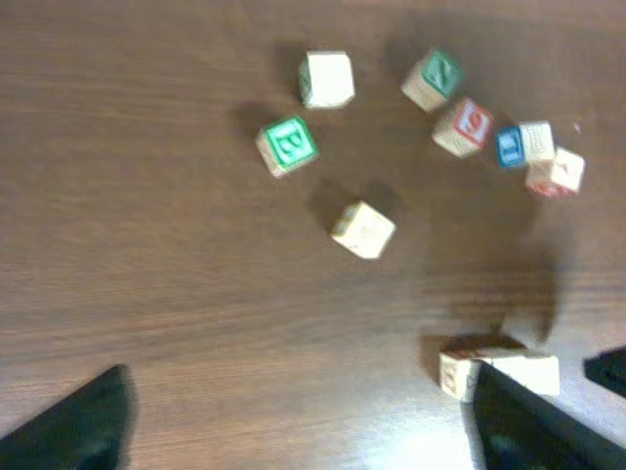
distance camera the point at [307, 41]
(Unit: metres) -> Estimated at 0.346 m.
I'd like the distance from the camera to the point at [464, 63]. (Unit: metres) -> Looks like 0.385 m.
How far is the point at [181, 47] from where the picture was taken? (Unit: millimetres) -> Close to 319 mm.
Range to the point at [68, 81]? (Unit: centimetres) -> I'd say 29.7 cm.
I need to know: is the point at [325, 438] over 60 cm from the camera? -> No
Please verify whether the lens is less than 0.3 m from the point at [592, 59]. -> No
